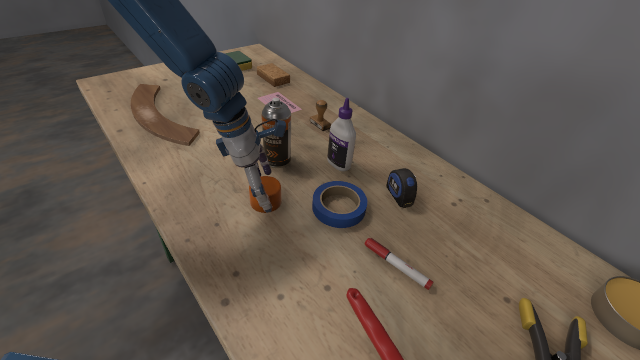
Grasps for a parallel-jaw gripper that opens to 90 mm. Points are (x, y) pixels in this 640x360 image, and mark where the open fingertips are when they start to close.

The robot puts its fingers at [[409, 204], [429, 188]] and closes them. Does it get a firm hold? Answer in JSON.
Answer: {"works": false, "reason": "misses"}

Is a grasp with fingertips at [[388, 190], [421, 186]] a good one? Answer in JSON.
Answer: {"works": true}

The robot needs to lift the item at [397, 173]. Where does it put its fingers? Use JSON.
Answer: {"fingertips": [[384, 175], [421, 193]]}

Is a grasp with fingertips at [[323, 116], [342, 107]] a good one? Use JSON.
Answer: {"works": false, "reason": "misses"}

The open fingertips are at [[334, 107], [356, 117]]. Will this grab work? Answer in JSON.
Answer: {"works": true}

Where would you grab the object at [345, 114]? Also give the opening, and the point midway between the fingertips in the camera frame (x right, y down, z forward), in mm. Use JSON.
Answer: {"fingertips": [[332, 111], [357, 115]], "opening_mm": 54, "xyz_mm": [53, -140, 729]}

